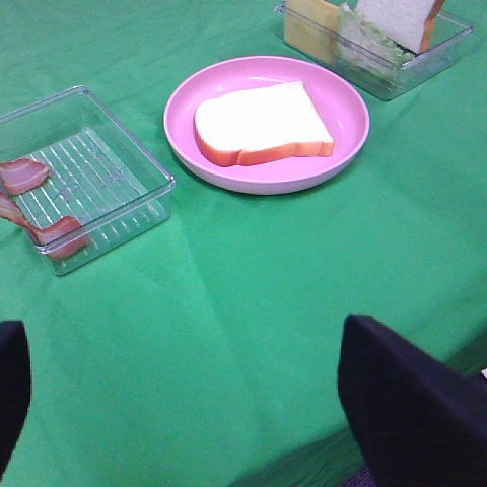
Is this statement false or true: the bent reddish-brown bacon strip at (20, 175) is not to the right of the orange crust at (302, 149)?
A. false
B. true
B
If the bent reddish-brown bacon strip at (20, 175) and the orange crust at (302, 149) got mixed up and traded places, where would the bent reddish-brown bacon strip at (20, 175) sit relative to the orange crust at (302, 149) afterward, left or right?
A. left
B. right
B
